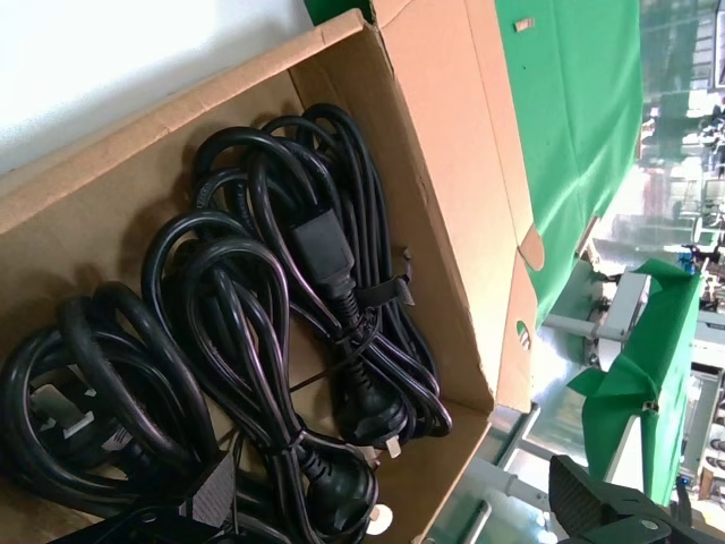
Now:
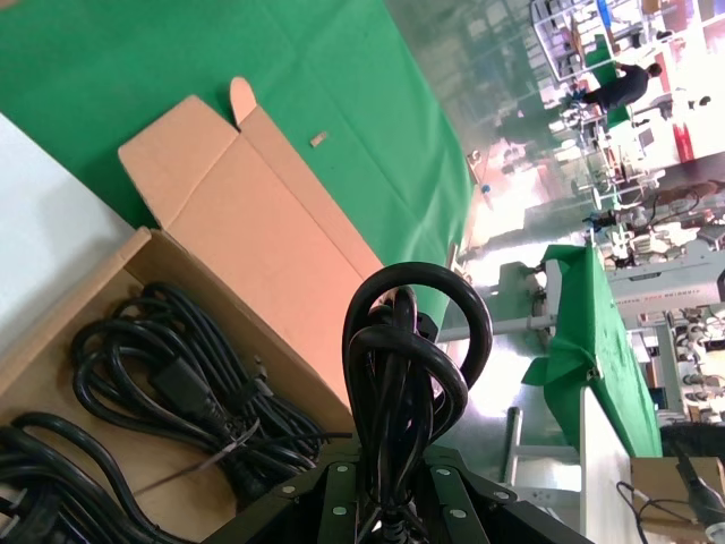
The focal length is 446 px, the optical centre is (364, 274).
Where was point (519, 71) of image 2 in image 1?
[676, 63]
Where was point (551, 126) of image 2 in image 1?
[684, 136]
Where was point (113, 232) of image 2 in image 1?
[290, 21]
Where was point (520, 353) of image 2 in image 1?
[559, 353]
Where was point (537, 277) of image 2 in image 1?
[605, 286]
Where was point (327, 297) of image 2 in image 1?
[479, 218]
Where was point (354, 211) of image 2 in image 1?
[526, 130]
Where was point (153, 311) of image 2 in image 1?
[313, 143]
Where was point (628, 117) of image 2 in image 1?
out of view
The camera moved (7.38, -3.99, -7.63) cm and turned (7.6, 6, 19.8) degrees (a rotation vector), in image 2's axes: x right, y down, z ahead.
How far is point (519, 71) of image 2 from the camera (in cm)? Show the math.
Match in image 1: (676, 63)
Lens distortion: small
Without the rotation = (676, 63) rotated by (-7.6, -6, -19.8) degrees = (527, 66)
Parallax in x = 527 - 519 = 8 px, too small to triangulate
Estimated depth ≈ 447.5 cm
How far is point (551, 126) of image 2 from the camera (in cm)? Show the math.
Match in image 1: (684, 136)
Lens distortion: small
Without the rotation = (684, 136) rotated by (-7.6, -6, -19.8) degrees = (559, 122)
Parallax in x = 559 - 551 = 8 px, too small to triangulate
Estimated depth ≈ 516.3 cm
